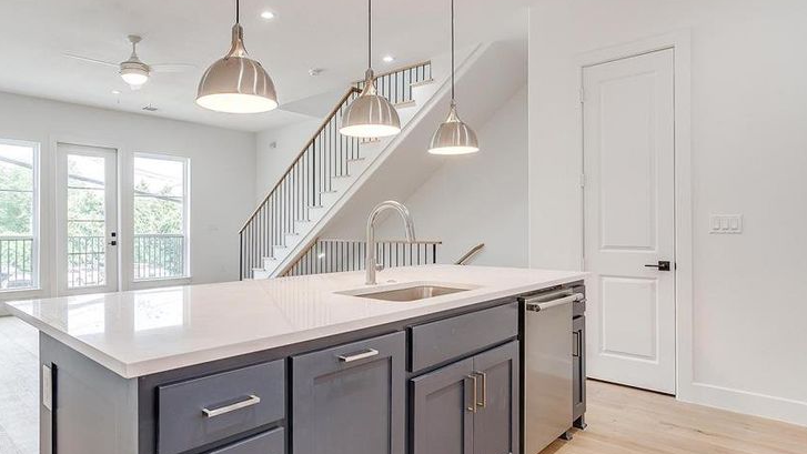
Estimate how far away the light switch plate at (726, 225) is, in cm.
307.4
